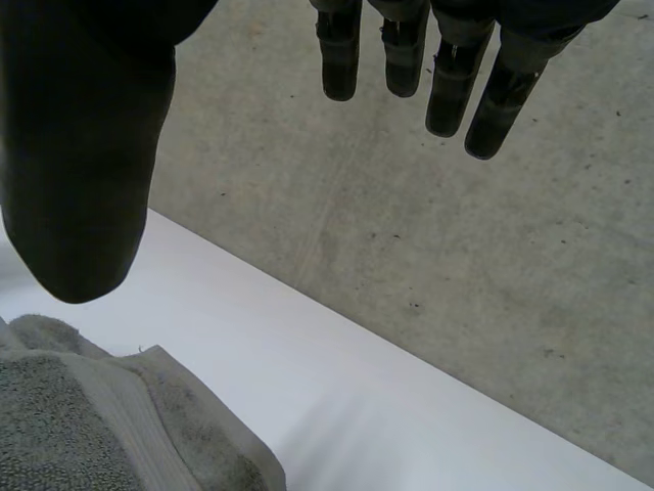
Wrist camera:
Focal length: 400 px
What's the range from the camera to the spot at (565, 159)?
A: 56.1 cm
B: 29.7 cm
A
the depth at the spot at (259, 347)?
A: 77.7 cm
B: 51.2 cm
B
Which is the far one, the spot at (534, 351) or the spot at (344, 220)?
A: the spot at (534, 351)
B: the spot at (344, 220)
B
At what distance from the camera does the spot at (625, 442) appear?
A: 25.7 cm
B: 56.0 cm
B
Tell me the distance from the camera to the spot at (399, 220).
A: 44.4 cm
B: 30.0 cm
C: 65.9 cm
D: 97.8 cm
C
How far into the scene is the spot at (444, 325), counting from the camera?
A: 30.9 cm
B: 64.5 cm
B
